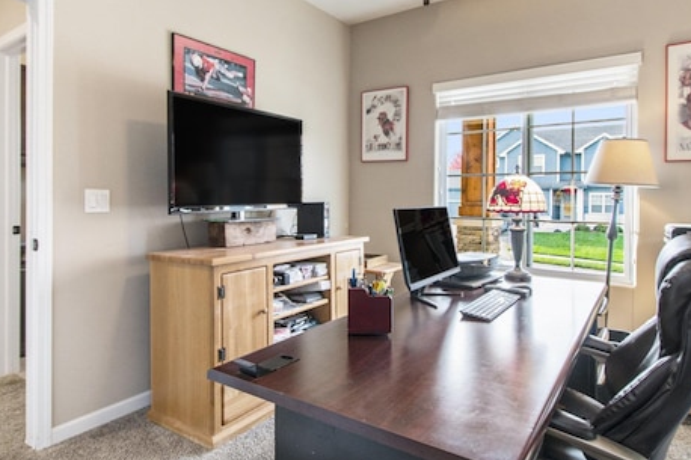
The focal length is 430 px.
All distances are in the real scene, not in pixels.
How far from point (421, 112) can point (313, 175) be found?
1096mm

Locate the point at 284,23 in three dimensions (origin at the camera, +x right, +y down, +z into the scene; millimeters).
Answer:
(-483, -1644, 3321)

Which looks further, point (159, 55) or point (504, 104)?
point (504, 104)

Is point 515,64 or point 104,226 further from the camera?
point 515,64

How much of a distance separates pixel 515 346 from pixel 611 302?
7.02 ft

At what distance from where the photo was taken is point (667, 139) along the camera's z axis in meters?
2.74

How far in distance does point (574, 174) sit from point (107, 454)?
3.35 m

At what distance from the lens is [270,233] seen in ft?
9.23

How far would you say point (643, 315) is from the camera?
2.94 meters

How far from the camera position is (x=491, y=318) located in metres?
1.62

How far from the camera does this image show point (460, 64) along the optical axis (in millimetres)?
3459

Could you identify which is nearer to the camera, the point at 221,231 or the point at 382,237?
the point at 221,231

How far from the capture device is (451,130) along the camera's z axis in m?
3.69

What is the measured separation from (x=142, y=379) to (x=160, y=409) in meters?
0.26

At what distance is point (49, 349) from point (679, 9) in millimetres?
4103

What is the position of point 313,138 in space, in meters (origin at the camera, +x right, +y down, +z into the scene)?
(-0.28, -0.80, 3.65)

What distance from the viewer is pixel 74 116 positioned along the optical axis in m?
2.15

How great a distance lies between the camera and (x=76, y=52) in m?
2.13

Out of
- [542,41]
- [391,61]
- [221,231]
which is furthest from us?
[391,61]

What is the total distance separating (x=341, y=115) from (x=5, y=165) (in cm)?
257

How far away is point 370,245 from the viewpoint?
4034mm

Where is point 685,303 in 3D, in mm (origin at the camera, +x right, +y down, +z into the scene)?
(755, 161, 969)

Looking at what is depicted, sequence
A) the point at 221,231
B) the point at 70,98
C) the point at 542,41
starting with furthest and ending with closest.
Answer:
the point at 542,41
the point at 221,231
the point at 70,98
